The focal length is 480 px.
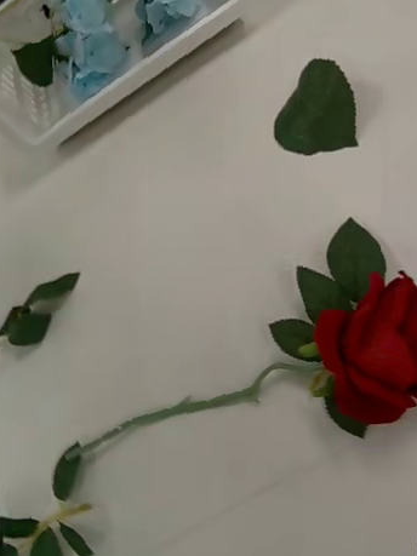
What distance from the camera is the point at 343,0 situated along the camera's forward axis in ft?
1.77

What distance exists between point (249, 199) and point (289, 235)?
2.57 inches

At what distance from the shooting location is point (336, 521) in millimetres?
300

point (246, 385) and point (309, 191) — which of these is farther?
point (309, 191)

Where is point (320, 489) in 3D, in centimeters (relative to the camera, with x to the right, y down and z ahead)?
(7.3, 13.9, 31.2)

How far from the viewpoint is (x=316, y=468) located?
1.049 feet

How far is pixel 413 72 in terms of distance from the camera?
44.5cm

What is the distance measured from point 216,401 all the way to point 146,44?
0.52m

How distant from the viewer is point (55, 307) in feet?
1.68

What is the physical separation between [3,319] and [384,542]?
441 millimetres

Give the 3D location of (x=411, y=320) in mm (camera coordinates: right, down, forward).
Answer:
(116, 24, 274)

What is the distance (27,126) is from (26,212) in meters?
0.12

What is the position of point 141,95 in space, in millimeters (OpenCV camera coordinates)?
(-90, -246, 634)

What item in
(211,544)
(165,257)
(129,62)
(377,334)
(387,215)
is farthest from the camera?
(129,62)

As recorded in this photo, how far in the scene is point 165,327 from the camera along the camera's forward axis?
1.419 feet

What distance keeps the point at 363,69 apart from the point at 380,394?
34.4 cm

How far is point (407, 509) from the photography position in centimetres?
28.6

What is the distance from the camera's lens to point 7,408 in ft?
1.55

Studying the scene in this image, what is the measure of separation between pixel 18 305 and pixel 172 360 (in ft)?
0.68

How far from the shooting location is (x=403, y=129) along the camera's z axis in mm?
420

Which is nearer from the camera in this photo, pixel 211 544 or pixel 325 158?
pixel 211 544

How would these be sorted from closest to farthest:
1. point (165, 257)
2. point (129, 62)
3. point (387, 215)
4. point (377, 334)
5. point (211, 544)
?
point (377, 334)
point (211, 544)
point (387, 215)
point (165, 257)
point (129, 62)

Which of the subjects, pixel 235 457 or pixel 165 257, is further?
pixel 165 257
